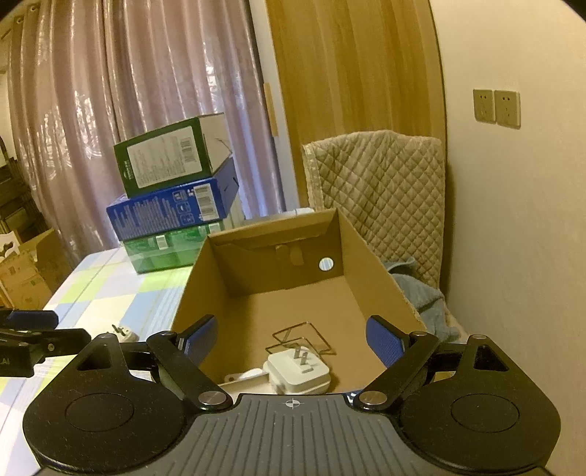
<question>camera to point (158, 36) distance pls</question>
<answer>about 104.9 cm</answer>
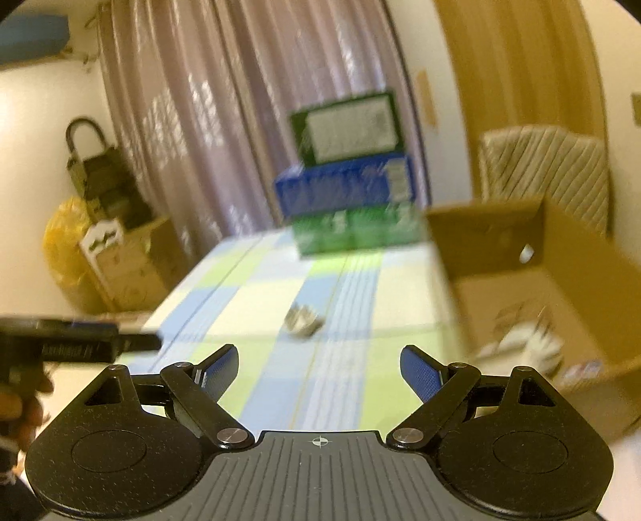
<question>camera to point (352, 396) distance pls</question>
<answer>about 32.4 cm</answer>
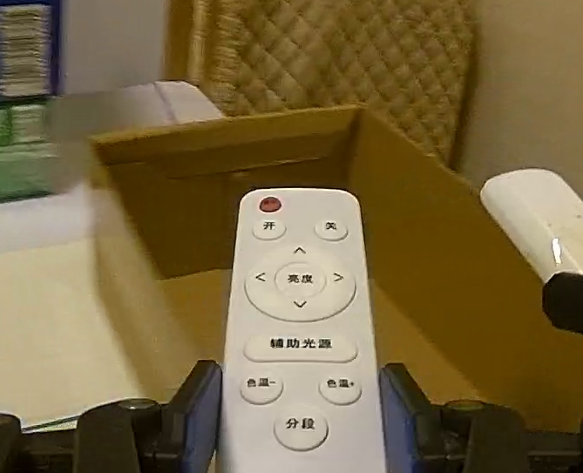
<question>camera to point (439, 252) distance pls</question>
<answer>about 44.5 cm</answer>
